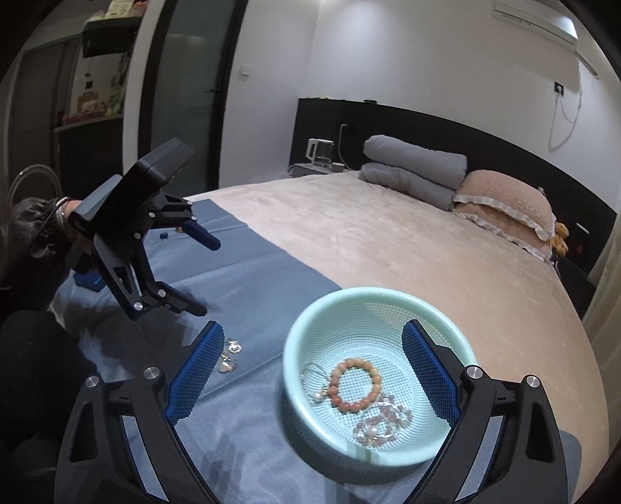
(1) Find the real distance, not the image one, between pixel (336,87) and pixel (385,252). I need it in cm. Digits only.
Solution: 191.3
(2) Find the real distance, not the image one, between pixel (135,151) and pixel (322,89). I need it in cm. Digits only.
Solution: 167.1
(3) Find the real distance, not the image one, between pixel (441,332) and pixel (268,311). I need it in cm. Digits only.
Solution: 23.4
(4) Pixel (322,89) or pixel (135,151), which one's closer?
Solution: pixel (135,151)
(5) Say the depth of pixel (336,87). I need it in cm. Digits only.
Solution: 171.9
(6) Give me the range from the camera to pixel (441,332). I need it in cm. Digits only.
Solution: 24.5
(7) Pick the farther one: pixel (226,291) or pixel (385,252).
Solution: pixel (385,252)
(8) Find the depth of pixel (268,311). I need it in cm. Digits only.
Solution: 33.2
